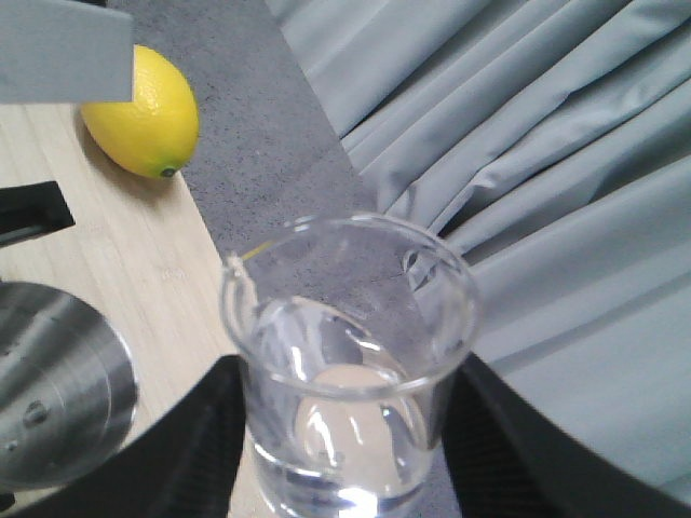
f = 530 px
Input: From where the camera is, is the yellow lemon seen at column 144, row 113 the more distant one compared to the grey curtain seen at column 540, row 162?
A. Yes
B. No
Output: B
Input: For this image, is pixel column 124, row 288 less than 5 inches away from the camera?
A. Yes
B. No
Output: B
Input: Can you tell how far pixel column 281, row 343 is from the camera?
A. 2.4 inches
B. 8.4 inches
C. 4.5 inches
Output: C
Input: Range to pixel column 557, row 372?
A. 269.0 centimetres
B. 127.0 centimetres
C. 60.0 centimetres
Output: C
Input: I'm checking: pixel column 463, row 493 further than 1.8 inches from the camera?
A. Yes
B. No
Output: A
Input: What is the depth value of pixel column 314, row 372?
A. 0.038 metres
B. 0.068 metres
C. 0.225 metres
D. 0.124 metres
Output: D
